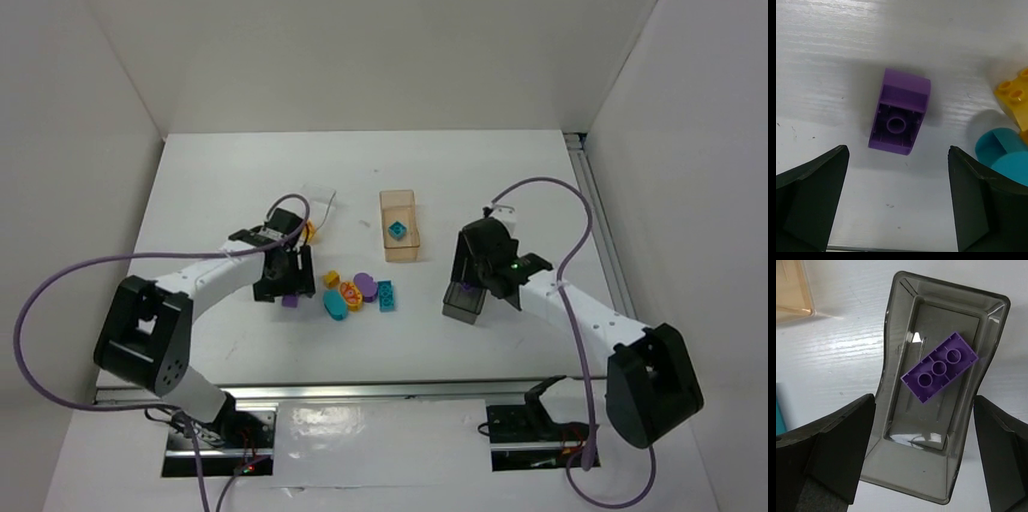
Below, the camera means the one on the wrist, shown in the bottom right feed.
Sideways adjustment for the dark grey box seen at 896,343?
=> Something like 24 millimeters left.
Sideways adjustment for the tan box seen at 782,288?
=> Something like 145 millimeters left.
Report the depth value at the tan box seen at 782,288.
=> Maybe 225 millimeters.
